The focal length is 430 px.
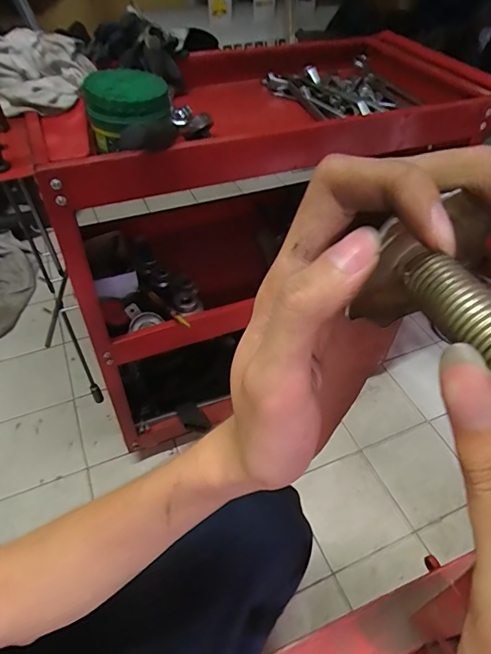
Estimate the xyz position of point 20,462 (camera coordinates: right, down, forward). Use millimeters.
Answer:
(-535, 323, 1011)

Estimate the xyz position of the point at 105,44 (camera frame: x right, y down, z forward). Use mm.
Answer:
(-229, -461, 694)

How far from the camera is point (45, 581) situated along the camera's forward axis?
27.3 cm

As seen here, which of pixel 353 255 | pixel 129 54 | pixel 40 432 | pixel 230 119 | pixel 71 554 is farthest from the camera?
pixel 40 432

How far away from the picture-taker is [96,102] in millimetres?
506

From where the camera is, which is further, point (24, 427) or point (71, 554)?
point (24, 427)

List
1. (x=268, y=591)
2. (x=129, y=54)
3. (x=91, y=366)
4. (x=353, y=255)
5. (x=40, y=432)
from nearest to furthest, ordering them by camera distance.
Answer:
1. (x=353, y=255)
2. (x=268, y=591)
3. (x=129, y=54)
4. (x=40, y=432)
5. (x=91, y=366)

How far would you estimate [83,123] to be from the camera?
57.7 cm

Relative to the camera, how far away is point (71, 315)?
1.189 meters

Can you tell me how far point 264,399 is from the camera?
0.445 ft

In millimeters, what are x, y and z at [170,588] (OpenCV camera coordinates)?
(-60, 210, 341)

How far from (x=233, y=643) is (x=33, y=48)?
717 millimetres

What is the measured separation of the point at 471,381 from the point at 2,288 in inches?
60.58

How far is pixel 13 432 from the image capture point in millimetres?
1050

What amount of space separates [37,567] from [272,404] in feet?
0.786

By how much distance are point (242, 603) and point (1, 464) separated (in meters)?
0.877

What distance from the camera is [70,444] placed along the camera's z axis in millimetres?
1035

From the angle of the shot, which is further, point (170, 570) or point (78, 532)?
point (170, 570)

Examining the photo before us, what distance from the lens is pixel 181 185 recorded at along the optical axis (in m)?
0.533

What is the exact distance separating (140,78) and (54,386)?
98.2 centimetres

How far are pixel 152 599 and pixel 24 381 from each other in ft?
3.610

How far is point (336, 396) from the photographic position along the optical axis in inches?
7.54

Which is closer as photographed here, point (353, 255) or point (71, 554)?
point (353, 255)
